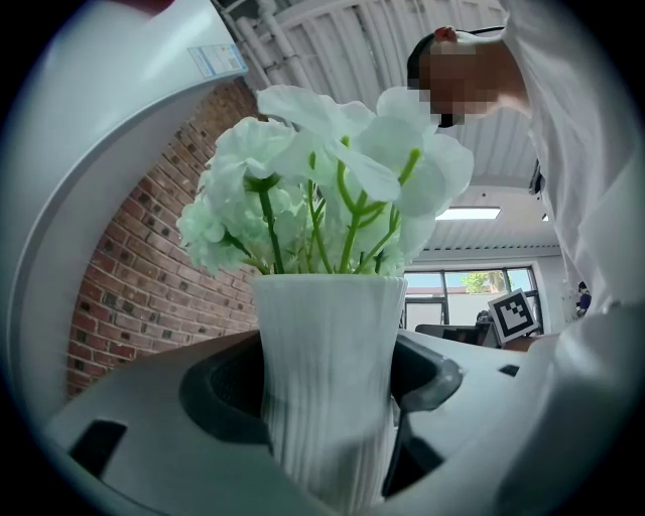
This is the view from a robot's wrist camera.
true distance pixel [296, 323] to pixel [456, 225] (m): 3.46
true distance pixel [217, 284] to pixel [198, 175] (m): 0.58
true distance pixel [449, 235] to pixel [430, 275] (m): 1.05
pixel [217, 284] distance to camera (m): 0.72
